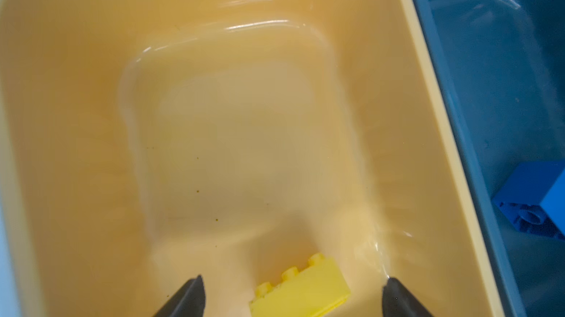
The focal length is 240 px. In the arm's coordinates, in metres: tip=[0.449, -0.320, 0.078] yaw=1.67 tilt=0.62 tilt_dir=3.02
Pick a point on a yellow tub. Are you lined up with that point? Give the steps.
Yellow tub: at (217, 123)
Going straight down, the gripper lands at: (276, 253)
Offset right in the image ≈ -0.038 m
Offset up in the image ≈ 0.075 m
Image right, in the arm's axes = (cos(yaw), sin(yaw)) = (cos(1.67), sin(1.67)) = (-0.099, 0.995)
Image up, in the arm's axes = (-sin(yaw), cos(yaw)) = (-0.995, -0.099)
Move = offset right × image right + offset up × image up = -0.038 × (-0.099, 0.995) + 0.075 × (-0.995, -0.099) = (-0.071, -0.045) m
New position = tip + move = (0.449, -0.320) + (-0.071, -0.045) = (0.378, -0.365) m
Length of the move = √((-0.071)² + (-0.045)²) = 0.084 m
Lined up (within 0.02 m)? 0.084 ≥ 0.02, so no
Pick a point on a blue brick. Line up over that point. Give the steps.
Blue brick: at (548, 198)
Going straight down, the gripper lands at: (276, 253)
Offset right in the image ≈ 0.165 m
Offset up in the image ≈ 0.031 m
Image right, in the arm's axes = (cos(yaw), sin(yaw)) = (cos(1.67), sin(1.67)) = (-0.099, 0.995)
Image up, in the arm's axes = (-sin(yaw), cos(yaw)) = (-0.995, -0.099)
Move = offset right × image right + offset up × image up = 0.165 × (-0.099, 0.995) + 0.031 × (-0.995, -0.099) = (-0.047, 0.161) m
New position = tip + move = (0.449, -0.320) + (-0.047, 0.161) = (0.402, -0.159) m
Length of the move = √((-0.047)² + 0.161²) = 0.168 m
Lined up already (within 0.02 m)? 0.168 ≥ 0.02, so no
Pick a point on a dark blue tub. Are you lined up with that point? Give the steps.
Dark blue tub: at (531, 0)
Going straight down, the gripper lands at: (276, 253)
Offset right in the image ≈ 0.194 m
Offset up in the image ≈ 0.169 m
Image right, in the arm's axes = (cos(yaw), sin(yaw)) = (cos(1.67), sin(1.67)) = (-0.099, 0.995)
Image up, in the arm's axes = (-sin(yaw), cos(yaw)) = (-0.995, -0.099)
Move = offset right × image right + offset up × image up = 0.194 × (-0.099, 0.995) + 0.169 × (-0.995, -0.099) = (-0.187, 0.176) m
New position = tip + move = (0.449, -0.320) + (-0.187, 0.176) = (0.262, -0.144) m
Length of the move = √((-0.187)² + 0.176²) = 0.257 m
Lined up (within 0.02 m)? 0.257 ≥ 0.02, so no
